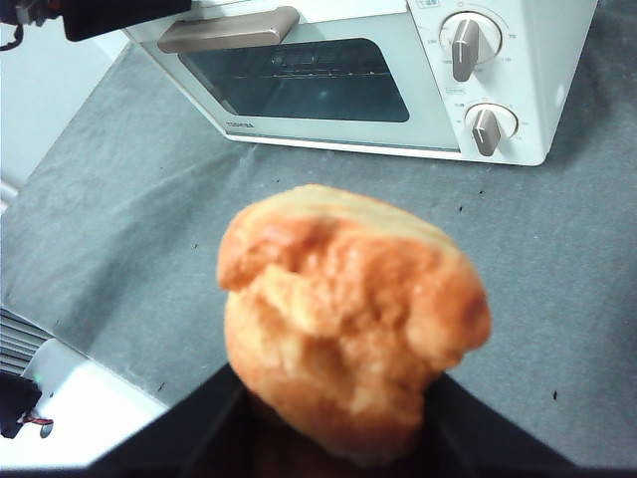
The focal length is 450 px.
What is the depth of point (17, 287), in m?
0.651
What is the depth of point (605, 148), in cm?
35.8
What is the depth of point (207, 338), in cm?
44.9
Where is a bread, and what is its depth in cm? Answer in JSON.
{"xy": [347, 314], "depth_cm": 7.6}
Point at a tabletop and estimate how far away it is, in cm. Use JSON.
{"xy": [148, 210], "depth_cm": 59.9}
